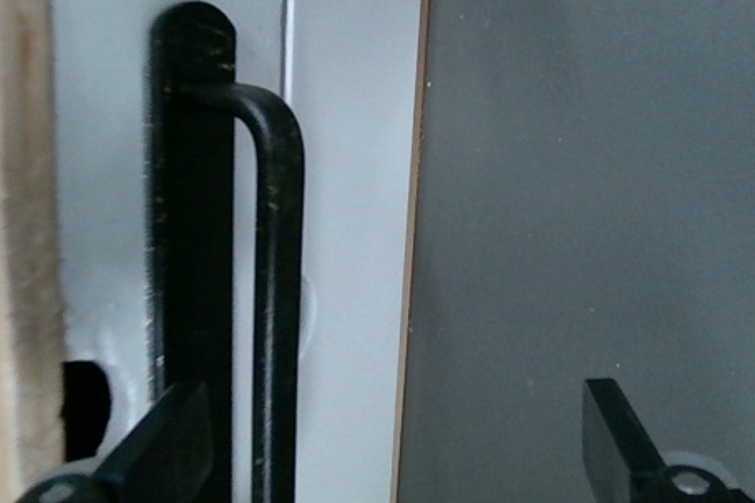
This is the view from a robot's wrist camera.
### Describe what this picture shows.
A close view from a gripper shows a black bar handle on a pale surface, with a plain grey panel to the right and a strip of light brown material at the left edge.

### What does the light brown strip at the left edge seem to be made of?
It looks like wood

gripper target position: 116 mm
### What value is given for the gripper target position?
The gripper target position is 116 mm.

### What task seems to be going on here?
Probably reaching for a door handle

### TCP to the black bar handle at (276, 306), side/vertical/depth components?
Left 0.032 m, up 0.028 m, forward 0.007 m.

